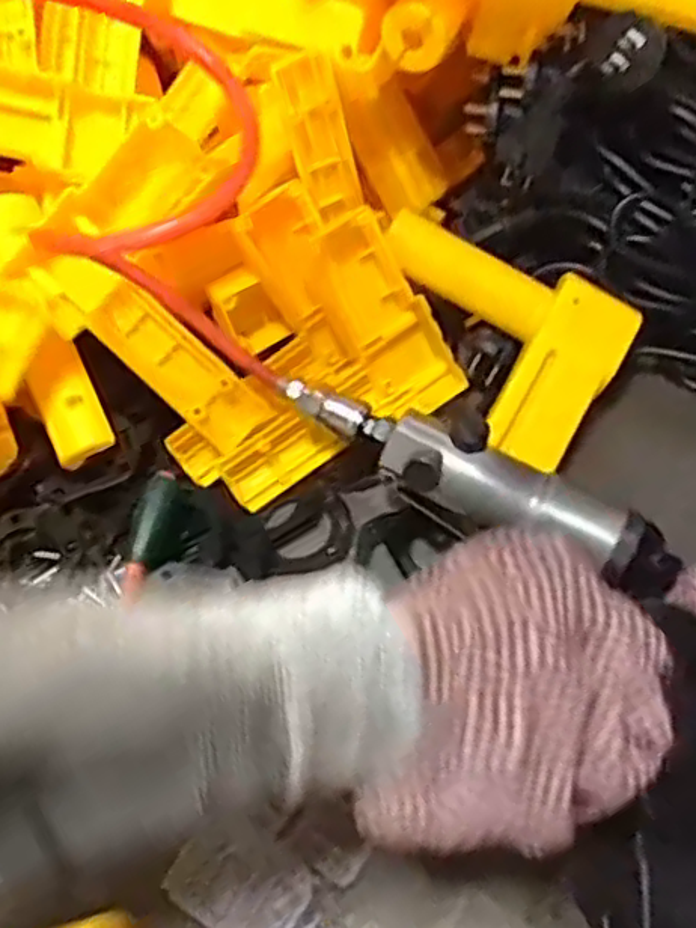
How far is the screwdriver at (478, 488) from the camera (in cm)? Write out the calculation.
Opposite edges: (279, 389), (681, 570)
True size across the line of sight ≈ 22.2 cm
Size in pixels = √((681 − 279)² + (570 − 389)²) = 441 px
Focal length ≈ 860 px
Depth = focal length × true size ÷ size in pixels = 860 × 22.2 ÷ 441 = 43.3 cm
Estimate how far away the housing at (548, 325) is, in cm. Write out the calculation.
Opposite edges: (385, 232), (628, 353)
True size across the line of sight ≈ 14.9 cm
Size in pixels = √((628 − 385)² + (353 − 232)²) = 271 px
Depth = focal length × true size ÷ size in pixels = 860 × 14.9 ÷ 271 = 47.3 cm
